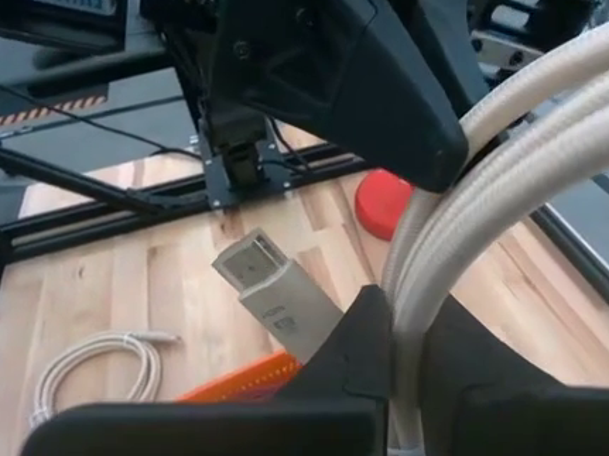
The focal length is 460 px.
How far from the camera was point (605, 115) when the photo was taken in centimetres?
6.4

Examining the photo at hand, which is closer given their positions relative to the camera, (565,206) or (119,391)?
(119,391)

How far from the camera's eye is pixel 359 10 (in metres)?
0.096

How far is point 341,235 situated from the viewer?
0.642 m

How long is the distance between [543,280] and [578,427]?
1.887 ft

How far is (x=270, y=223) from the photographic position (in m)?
0.677

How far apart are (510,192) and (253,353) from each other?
19.21 inches

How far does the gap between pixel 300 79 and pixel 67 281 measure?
626 millimetres

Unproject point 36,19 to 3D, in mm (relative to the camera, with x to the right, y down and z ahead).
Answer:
(-74, -58, 134)

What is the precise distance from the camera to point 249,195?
702 mm

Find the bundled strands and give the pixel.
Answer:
[424,276]

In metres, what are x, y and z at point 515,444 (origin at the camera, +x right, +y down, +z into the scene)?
(0.023, 0.024, 0.048)

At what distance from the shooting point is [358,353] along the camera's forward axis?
70mm

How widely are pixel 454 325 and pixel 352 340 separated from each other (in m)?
0.020

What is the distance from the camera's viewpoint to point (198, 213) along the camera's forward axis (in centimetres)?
71.1

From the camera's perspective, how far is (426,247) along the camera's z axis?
0.087 metres

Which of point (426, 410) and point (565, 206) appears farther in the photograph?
point (565, 206)

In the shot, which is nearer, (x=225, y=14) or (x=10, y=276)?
(x=225, y=14)
